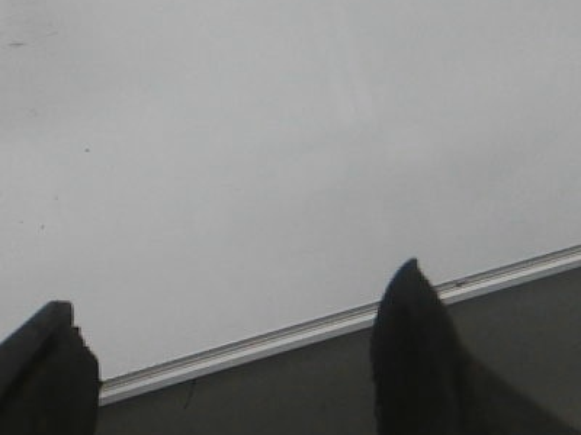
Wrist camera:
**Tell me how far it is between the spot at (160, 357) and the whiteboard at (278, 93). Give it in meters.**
0.18

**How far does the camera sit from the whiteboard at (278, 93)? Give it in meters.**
0.37

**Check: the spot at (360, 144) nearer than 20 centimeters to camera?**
No

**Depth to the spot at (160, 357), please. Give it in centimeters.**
43

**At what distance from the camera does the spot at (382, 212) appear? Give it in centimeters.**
42

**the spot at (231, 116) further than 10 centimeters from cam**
Yes

